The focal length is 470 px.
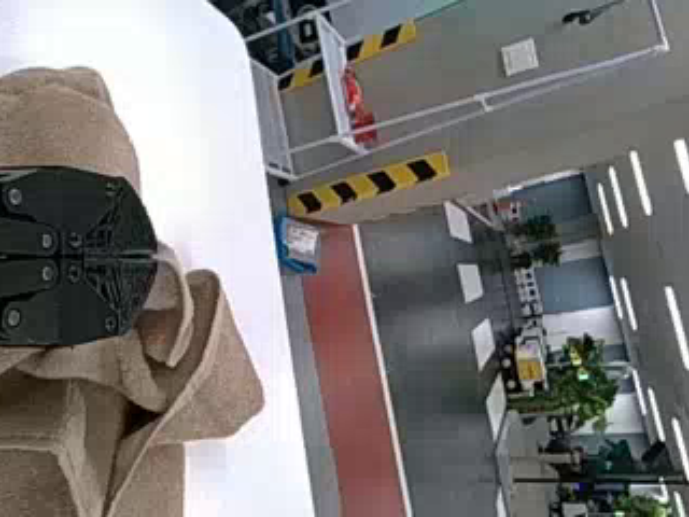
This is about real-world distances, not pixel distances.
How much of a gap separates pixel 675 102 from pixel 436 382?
10.050 ft

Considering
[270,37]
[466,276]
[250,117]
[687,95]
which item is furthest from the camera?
[466,276]

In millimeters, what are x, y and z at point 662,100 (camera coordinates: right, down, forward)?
(1123, -563, 1719)

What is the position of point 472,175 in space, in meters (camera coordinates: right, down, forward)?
(0.592, -0.387, 2.216)

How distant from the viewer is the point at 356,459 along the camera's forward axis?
243.8 cm

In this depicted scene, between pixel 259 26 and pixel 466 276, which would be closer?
pixel 259 26

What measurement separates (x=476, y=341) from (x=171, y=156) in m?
6.76

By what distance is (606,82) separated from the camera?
1788mm

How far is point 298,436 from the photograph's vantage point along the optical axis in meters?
0.52

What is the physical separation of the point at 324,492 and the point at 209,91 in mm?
1995

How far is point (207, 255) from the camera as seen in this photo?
1.447 feet

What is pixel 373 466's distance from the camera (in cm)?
263.1

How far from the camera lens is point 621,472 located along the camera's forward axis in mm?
5539

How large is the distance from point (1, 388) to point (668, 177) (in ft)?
24.16

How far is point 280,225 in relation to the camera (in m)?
2.10

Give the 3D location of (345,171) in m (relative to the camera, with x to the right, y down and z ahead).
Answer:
(0.001, -0.409, 2.192)

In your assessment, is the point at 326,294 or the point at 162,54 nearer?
the point at 162,54

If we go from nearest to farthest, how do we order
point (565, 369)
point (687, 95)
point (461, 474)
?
1. point (687, 95)
2. point (461, 474)
3. point (565, 369)

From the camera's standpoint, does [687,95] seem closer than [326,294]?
Yes

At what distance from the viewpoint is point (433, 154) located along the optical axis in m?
2.04

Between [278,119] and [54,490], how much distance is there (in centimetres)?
219.3

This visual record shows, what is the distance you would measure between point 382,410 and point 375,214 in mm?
1216

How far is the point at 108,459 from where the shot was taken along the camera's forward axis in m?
0.27
